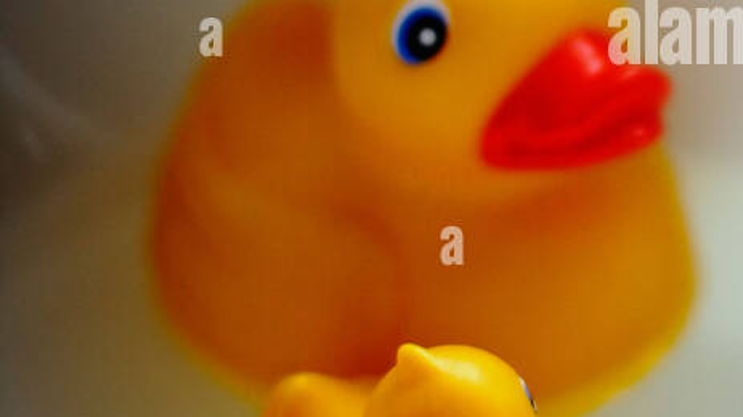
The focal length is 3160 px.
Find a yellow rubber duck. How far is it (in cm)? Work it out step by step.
Location: (429, 169)
Edges: (156, 212), (657, 129)
Size in the image = √((657 - 156)² + (212 - 129)²) = 508 px
Actual size ≈ 10.6 cm
Depth = focal length × actual size / size in the image = 3160 × 10.6 / 508 = 65.9 cm
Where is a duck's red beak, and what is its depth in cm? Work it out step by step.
Location: (576, 108)
Edges: (480, 148), (668, 77)
Size in the image = √((668 - 480)² + (148 - 77)²) = 201 px
Actual size ≈ 4.0 cm
Depth = focal length × actual size / size in the image = 3160 × 4.0 / 201 = 62.9 cm
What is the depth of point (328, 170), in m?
0.66
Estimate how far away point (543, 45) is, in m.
0.64
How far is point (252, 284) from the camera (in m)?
0.66
